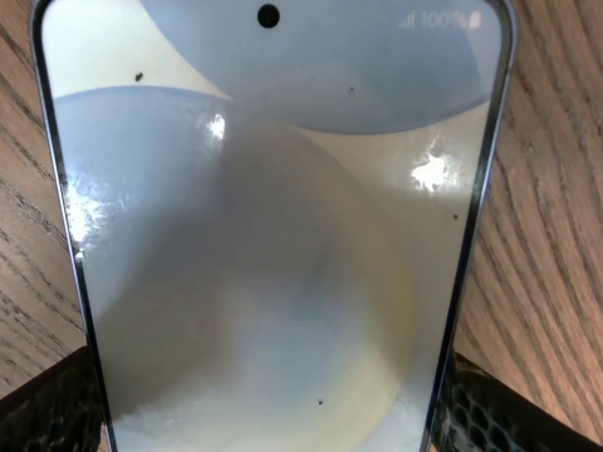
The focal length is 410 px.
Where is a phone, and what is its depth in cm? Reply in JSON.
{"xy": [273, 126], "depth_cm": 6.4}
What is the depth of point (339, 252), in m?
0.071
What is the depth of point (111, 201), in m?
0.069
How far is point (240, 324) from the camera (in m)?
0.077
